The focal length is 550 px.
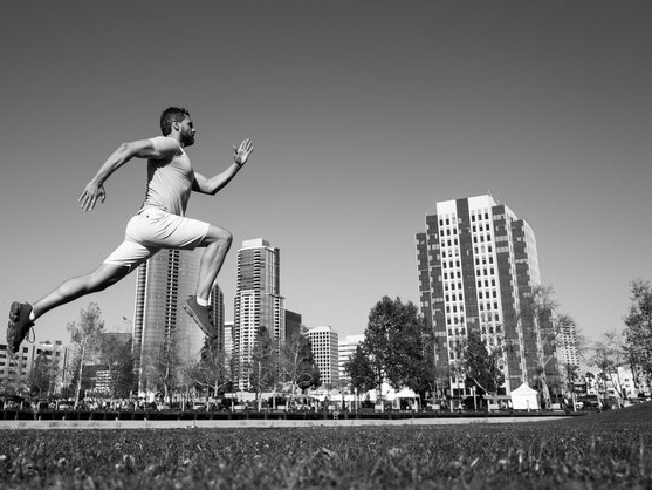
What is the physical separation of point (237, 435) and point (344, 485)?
512cm

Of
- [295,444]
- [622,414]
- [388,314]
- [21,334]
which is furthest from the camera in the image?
[388,314]

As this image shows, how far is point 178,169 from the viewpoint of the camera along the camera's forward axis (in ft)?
21.2

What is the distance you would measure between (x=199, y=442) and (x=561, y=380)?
82090mm

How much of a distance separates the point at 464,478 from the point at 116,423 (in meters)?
25.3

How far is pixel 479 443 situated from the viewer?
4.94 m

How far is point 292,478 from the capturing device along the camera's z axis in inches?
97.7

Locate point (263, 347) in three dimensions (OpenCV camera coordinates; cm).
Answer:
(-876, 1443, 7763)

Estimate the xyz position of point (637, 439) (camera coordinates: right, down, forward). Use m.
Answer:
(3.29, 2.05, 5.91)

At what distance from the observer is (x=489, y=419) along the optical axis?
38.0 metres

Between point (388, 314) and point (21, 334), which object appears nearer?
point (21, 334)

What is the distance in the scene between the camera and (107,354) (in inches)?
2505

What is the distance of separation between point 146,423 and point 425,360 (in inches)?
1880

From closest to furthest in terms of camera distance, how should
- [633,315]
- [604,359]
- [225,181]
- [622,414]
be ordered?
[225,181], [622,414], [633,315], [604,359]

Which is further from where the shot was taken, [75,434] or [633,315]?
[633,315]

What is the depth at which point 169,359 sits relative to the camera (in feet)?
229

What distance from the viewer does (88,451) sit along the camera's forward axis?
13.9 feet

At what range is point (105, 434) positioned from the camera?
7423 millimetres

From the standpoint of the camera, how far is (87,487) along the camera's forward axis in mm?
2501

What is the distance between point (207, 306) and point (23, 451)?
2834mm

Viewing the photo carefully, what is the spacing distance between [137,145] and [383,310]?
6375 cm

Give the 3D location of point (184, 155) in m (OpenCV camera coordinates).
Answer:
(-1.69, -1.07, 6.57)

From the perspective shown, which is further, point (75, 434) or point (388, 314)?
point (388, 314)
